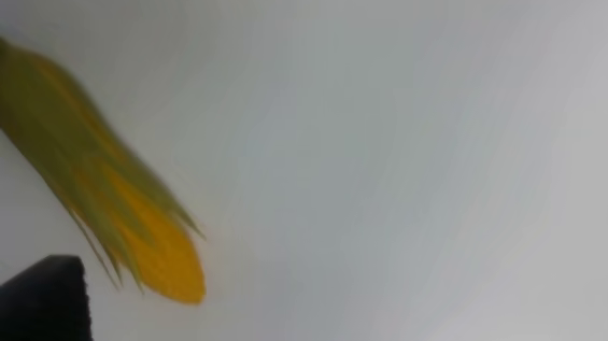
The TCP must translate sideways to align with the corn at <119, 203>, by 137 millimetres to the left.
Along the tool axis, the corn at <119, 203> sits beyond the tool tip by 251 millimetres.
